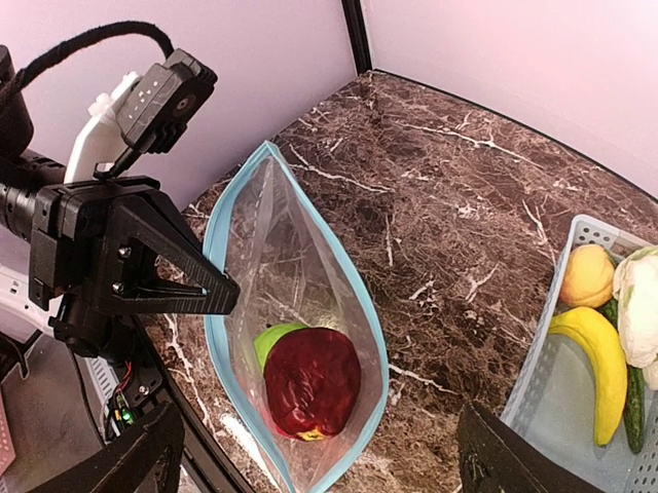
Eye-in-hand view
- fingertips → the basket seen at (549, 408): 358 mm
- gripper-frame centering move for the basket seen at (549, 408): Right: 256 mm, then down: 208 mm
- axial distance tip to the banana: 174 mm
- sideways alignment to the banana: Right: 280 mm
